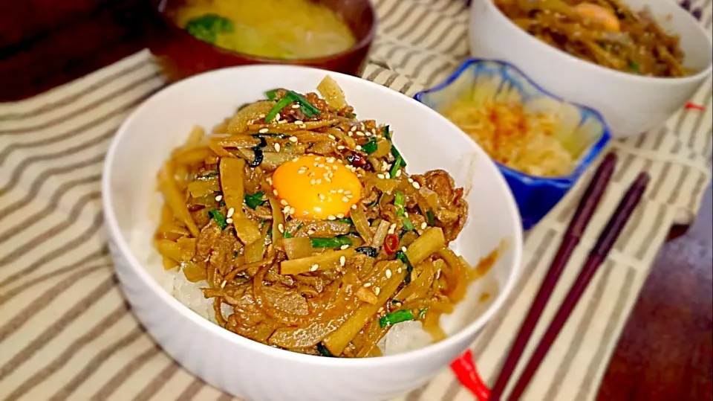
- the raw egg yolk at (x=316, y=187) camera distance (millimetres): 391
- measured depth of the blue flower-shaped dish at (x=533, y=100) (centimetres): 54.6
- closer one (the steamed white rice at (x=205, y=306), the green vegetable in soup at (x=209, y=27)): steamed white rice
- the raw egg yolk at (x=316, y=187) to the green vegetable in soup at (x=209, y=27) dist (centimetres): 13.5
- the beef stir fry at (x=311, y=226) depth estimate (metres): 0.387
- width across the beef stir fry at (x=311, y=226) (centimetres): 13.2
